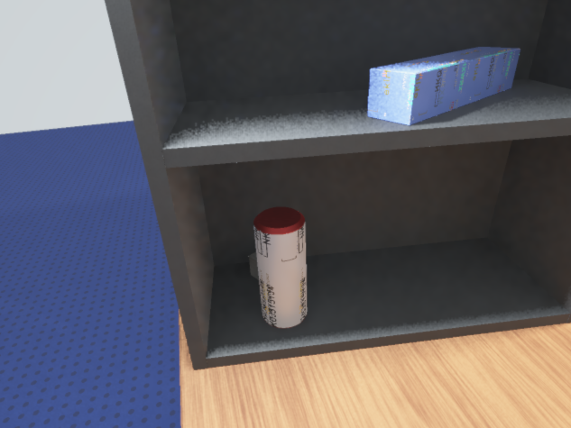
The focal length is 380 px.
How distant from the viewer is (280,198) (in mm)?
502

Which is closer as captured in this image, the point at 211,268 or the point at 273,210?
the point at 273,210

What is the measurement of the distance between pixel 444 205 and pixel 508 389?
0.823 feet

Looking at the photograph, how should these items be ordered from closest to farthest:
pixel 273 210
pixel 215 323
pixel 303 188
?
pixel 273 210, pixel 215 323, pixel 303 188

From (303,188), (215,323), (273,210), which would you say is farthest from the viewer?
(303,188)

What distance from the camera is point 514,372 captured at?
1.261 feet

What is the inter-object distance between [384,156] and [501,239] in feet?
0.720

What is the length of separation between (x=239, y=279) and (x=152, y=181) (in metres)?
0.247

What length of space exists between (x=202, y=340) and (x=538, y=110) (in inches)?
15.20

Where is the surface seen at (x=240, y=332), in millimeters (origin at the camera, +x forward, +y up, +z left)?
(427, -135, 51)

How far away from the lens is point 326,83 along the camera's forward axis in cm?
43.7

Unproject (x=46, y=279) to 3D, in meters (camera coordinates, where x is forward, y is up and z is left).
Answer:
(1.631, -0.285, 1.035)

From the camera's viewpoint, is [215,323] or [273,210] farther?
[215,323]

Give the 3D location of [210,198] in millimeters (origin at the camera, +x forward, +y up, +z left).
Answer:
(491, 20, 98)

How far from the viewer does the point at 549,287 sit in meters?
0.458

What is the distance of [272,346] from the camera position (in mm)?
408

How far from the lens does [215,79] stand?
0.422 meters

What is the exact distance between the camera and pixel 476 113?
0.334 m

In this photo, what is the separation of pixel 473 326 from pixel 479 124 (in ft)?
0.778

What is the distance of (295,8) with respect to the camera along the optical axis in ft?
1.303

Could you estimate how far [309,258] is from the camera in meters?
0.548

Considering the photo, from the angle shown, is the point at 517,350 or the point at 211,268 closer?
the point at 517,350

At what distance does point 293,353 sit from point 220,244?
0.188 m
